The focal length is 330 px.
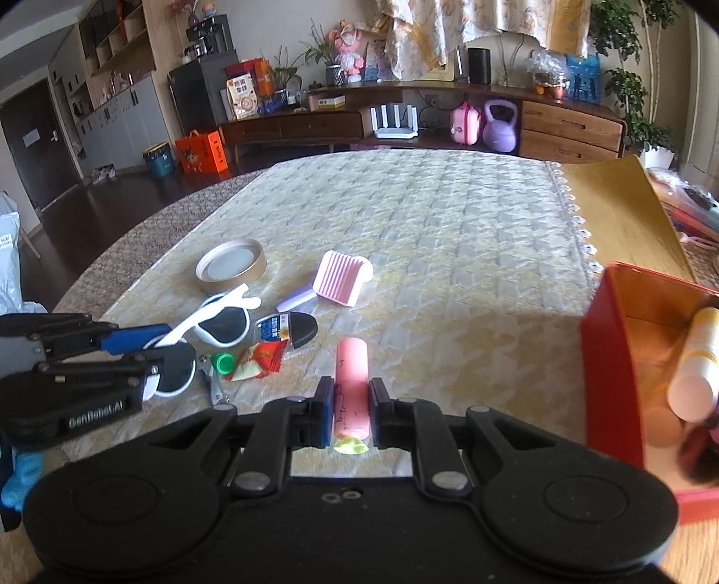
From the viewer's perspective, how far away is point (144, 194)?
87.77 inches

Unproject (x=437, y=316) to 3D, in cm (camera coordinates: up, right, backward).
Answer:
(-0.7, 6.9, -27.1)

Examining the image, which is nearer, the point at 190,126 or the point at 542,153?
the point at 542,153

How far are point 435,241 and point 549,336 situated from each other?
16.2 cm

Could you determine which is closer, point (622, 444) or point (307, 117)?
point (622, 444)

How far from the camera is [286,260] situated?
0.36 metres

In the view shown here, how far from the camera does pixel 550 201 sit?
15.47 inches

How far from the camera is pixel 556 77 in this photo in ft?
3.49

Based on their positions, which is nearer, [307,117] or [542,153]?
[542,153]

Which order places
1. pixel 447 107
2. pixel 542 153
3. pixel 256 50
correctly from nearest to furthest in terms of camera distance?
pixel 542 153 → pixel 447 107 → pixel 256 50

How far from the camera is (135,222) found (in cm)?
183.1

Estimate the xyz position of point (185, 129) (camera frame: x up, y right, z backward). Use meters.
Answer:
(1.462, -1.381, -2.231)

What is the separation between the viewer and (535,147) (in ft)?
4.16

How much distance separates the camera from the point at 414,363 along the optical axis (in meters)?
0.24

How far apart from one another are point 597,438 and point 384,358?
0.536 ft

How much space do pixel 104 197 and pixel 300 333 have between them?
3.61 meters

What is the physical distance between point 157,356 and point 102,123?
437.3cm

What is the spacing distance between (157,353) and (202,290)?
0.17 meters

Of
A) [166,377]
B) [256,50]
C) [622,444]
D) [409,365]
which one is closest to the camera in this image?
[622,444]

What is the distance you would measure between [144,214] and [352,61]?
1662 millimetres

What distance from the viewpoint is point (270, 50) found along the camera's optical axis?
1807mm

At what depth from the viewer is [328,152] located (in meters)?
1.89

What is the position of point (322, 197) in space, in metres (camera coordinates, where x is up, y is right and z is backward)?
(0.157, -0.044, -0.461)
